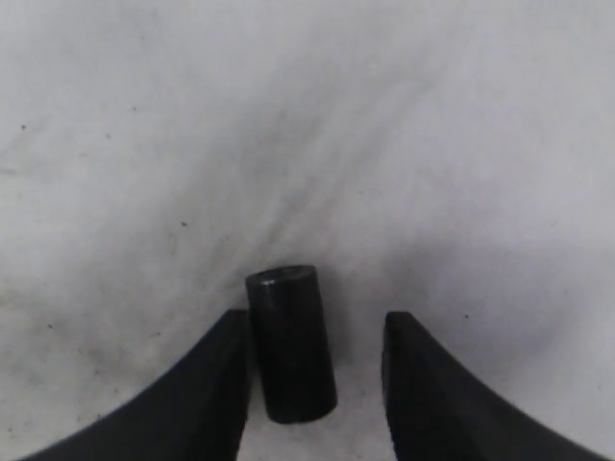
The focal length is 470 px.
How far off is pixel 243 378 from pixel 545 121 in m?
0.11

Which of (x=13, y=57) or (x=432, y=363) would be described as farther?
(x=13, y=57)

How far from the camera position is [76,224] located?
0.12 metres

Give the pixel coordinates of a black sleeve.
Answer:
(290, 340)

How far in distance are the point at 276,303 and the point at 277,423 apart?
0.03m

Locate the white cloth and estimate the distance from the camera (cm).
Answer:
[289, 115], 12.6 cm

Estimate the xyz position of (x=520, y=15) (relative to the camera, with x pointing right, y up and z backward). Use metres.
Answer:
(0.060, 0.055, -0.136)

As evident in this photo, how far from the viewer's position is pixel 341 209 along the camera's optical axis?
12.9 cm

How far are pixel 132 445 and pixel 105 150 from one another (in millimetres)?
78

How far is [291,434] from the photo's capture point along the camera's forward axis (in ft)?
0.41

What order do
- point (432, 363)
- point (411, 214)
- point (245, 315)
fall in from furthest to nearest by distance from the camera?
1. point (411, 214)
2. point (245, 315)
3. point (432, 363)

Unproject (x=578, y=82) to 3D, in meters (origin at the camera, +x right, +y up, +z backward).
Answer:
(0.078, 0.037, -0.139)

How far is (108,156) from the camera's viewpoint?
0.12 meters

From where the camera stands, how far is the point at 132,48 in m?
0.12

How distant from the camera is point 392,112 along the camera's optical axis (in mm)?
131

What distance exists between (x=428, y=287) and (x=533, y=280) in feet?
0.10

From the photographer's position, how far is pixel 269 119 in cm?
12.6

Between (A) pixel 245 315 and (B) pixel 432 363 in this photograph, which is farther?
(A) pixel 245 315

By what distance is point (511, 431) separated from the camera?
6.8 centimetres
